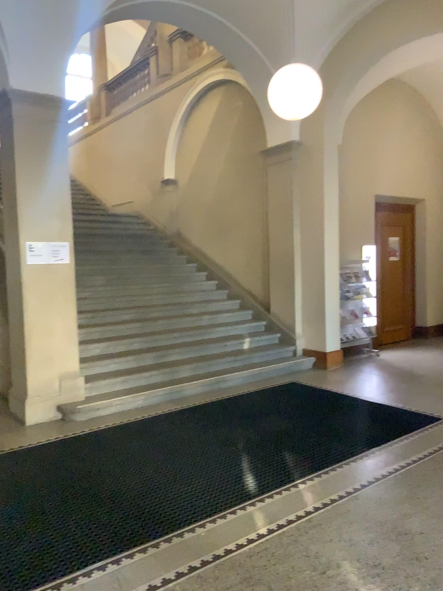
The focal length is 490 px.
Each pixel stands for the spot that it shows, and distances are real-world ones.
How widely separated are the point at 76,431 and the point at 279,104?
3.62m

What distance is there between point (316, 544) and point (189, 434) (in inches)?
76.9

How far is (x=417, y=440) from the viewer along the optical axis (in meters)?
4.11

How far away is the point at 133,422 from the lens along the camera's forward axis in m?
4.87

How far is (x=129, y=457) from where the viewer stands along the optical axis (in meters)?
3.96

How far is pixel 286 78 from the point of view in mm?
4555

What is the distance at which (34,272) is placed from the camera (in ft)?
16.3

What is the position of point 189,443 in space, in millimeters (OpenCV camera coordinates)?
(-270, 1330, 4238)

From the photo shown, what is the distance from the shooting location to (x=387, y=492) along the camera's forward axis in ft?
10.7

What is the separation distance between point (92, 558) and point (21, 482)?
1205 mm

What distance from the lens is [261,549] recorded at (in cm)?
268

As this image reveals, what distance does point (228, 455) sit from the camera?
396cm

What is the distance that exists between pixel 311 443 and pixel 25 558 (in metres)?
2.38

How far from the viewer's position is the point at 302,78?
4555 millimetres

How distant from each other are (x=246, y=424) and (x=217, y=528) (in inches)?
71.5

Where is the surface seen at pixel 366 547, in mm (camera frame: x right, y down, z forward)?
(793, 1398, 2660)

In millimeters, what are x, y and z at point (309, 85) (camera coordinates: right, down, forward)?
(824, -1892, 4566)
